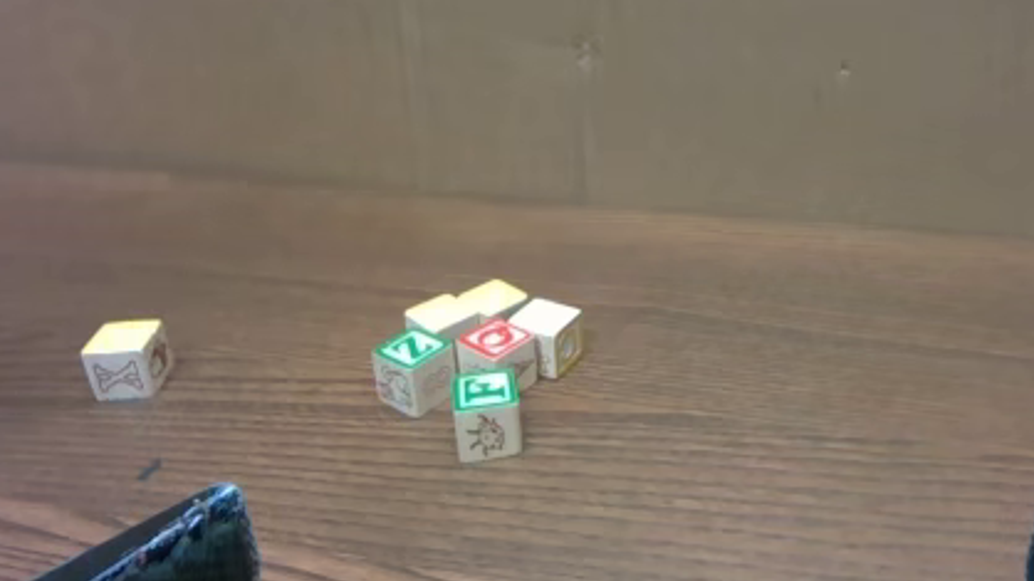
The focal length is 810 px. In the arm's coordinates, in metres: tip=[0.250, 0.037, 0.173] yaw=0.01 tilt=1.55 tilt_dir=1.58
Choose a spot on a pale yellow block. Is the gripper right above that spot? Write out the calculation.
Pale yellow block: pixel (127, 362)
Spot straight below the gripper: below the image
Error right in the image ≈ -0.266 m
Error up in the image ≈ 0.271 m
Image right, in the arm's axes = (cos(yaw), sin(yaw)) = (cos(0.01), sin(0.01)) = (1.000, 0.010)
Image up, in the arm's axes = (-sin(yaw), cos(yaw)) = (-0.010, 1.000)
Move = error right · image right + error up · image up = -0.266 · (1.000, 0.010) + 0.271 · (-0.010, 1.000) = (-0.269, 0.268) m
Target = tip + move = (0.250, 0.037) + (-0.269, 0.268) = (-0.019, 0.305) m
Distance to move = √((-0.269)² + 0.268²) = 0.380 m
Lined up (within 0.02 m)? 0.380 ≥ 0.02, so no
